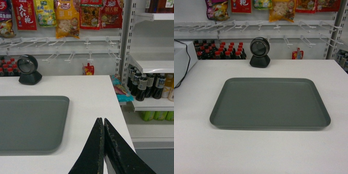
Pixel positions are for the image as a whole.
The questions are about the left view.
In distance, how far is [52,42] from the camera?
1.11 m

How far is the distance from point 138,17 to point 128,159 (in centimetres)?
109.5

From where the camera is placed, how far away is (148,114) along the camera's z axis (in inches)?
47.73

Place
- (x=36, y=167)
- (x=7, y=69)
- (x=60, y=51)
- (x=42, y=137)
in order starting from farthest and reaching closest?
(x=60, y=51), (x=7, y=69), (x=42, y=137), (x=36, y=167)

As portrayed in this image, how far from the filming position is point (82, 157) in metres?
0.07

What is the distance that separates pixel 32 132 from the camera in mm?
424

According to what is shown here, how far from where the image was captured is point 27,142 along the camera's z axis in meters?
0.39

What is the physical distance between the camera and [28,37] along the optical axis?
1.09 m

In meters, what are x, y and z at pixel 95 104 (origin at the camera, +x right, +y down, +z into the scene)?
(0.032, 0.067, 0.553)

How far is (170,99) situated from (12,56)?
1268 mm

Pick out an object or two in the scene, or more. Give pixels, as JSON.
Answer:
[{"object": "white shelf", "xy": [165, 65]}]

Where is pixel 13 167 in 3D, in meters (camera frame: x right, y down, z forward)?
(-0.173, 0.191, 0.337)

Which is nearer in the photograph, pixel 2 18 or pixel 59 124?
pixel 59 124

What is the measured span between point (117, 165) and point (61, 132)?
37.3 cm

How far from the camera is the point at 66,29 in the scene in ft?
3.36

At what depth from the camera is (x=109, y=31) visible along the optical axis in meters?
1.09

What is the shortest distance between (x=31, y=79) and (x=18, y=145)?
36.2cm

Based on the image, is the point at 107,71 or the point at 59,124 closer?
the point at 59,124
